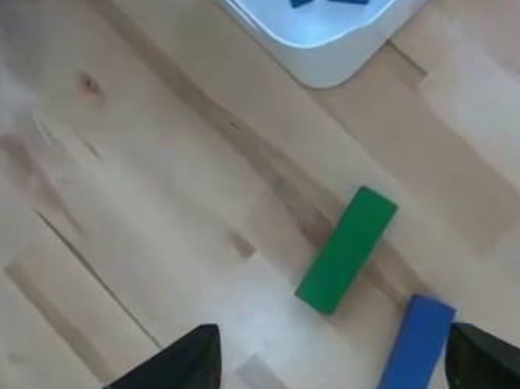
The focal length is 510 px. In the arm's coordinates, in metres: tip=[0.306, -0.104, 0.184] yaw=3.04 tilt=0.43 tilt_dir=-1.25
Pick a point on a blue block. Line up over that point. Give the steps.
Blue block: at (422, 336)
Spot straight below the gripper: (376, 307)
Error right in the picture ≈ 0.026 m
Error up in the picture ≈ -0.015 m
Picture right, in the arm's axes = (cos(yaw), sin(yaw)) = (cos(3.04), sin(3.04)) = (-0.995, 0.101)
Picture up, in the arm's axes = (-sin(yaw), cos(yaw)) = (-0.101, -0.995)
Move = error right × picture right + error up × picture up = 0.026 × (-0.995, 0.101) + (-0.015) × (-0.101, -0.995) = (-0.024, 0.018) m
Target = tip + move = (0.306, -0.104) + (-0.024, 0.018) = (0.282, -0.086) m
Distance to move = √((-0.024)² + 0.018²) = 0.030 m
Already lined up (within 0.02 m)? 0.030 ≥ 0.02, so no
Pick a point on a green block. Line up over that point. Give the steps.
Green block: at (328, 277)
Spot straight below the gripper: (376, 307)
Error right in the picture ≈ -0.027 m
Error up in the picture ≈ 0.017 m
Picture right, in the arm's axes = (cos(yaw), sin(yaw)) = (cos(3.04), sin(3.04)) = (-0.995, 0.101)
Picture up, in the arm's axes = (-sin(yaw), cos(yaw)) = (-0.101, -0.995)
Move = error right × picture right + error up × picture up = -0.027 × (-0.995, 0.101) + 0.017 × (-0.101, -0.995) = (0.025, -0.020) m
Target = tip + move = (0.306, -0.104) + (0.025, -0.020) = (0.331, -0.124) m
Distance to move = √(0.025² + (-0.020)²) = 0.032 m
Already lined up (within 0.02 m)? 0.032 ≥ 0.02, so no
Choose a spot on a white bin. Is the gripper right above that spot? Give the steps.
White bin: at (353, 30)
Spot straight below the gripper: (376, 307)
Error right in the picture ≈ -0.008 m
Error up in the picture ≈ 0.129 m
Picture right, in the arm's axes = (cos(yaw), sin(yaw)) = (cos(3.04), sin(3.04)) = (-0.995, 0.101)
Picture up, in the arm's axes = (-sin(yaw), cos(yaw)) = (-0.101, -0.995)
Move = error right × picture right + error up × picture up = -0.008 × (-0.995, 0.101) + 0.129 × (-0.101, -0.995) = (-0.005, -0.129) m
Target = tip + move = (0.306, -0.104) + (-0.005, -0.129) = (0.301, -0.233) m
Distance to move = √((-0.005)² + (-0.129)²) = 0.129 m
Lined up (within 0.02 m)? 0.129 ≥ 0.02, so no
